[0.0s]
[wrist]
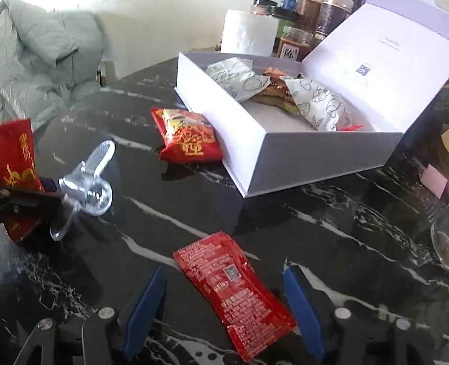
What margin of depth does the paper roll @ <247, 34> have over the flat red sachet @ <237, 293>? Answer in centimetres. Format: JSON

{"value_cm": 18.9}

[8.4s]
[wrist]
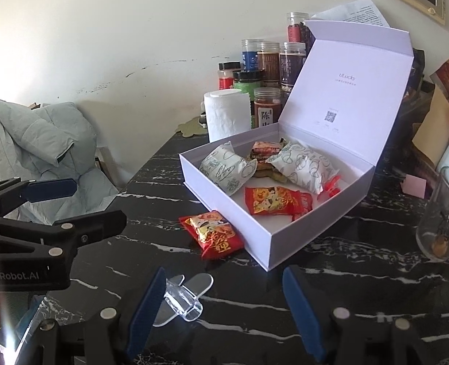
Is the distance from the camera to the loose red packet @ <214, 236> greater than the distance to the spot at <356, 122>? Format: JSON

{"value": false}

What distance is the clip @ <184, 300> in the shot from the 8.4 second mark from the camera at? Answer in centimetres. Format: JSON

{"value_cm": 20.5}

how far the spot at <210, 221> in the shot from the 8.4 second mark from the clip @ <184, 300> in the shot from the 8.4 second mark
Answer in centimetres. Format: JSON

{"value_cm": 10.2}

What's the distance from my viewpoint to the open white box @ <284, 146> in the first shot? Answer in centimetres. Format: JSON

{"value_cm": 14.9}

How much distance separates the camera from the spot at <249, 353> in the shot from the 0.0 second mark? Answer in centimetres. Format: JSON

{"value_cm": 9.2}

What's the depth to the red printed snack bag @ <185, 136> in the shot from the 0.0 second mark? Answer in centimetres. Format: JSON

{"value_cm": 18.1}

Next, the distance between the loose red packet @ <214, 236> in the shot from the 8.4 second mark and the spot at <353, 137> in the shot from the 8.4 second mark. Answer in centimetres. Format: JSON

{"value_cm": 27.3}

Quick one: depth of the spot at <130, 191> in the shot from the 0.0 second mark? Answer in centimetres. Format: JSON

{"value_cm": 16.3}

